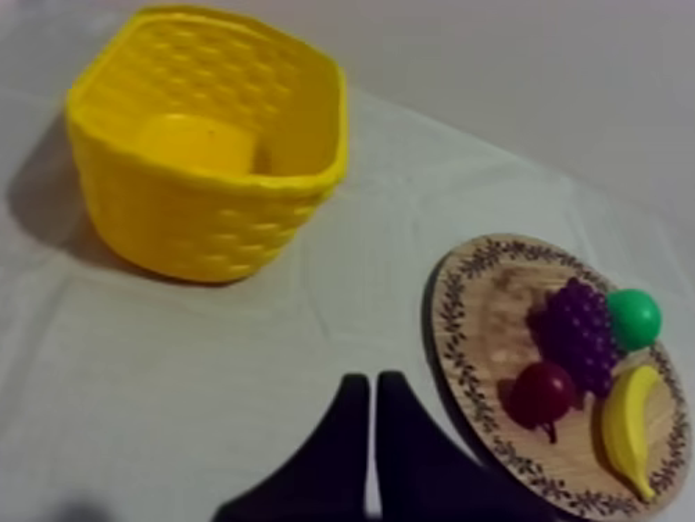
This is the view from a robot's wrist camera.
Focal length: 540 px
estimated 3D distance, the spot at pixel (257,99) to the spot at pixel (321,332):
0.239 m
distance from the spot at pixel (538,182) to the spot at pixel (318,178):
0.466 m
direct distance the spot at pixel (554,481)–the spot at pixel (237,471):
0.234 m
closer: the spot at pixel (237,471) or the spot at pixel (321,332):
the spot at pixel (237,471)
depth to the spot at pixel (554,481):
0.359 m
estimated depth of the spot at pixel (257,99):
0.491 m
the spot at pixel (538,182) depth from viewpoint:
0.695 m
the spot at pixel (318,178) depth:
0.326 m
